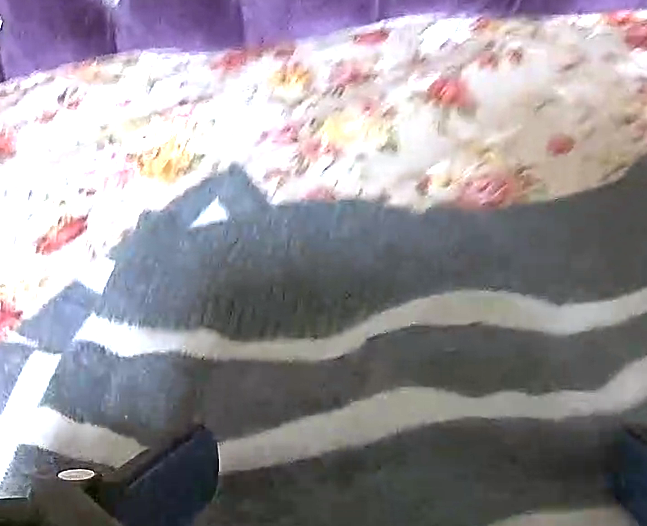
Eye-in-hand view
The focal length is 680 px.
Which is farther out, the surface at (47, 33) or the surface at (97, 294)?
surface at (47, 33)
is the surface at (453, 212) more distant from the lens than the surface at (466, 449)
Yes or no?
yes
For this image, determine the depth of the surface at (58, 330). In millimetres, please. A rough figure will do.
210
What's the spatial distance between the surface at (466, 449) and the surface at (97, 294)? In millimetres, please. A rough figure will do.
137
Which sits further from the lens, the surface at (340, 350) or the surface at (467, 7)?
surface at (467, 7)
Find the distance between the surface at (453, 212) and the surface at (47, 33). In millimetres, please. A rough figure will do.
336
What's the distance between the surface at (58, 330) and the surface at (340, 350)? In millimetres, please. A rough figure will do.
96
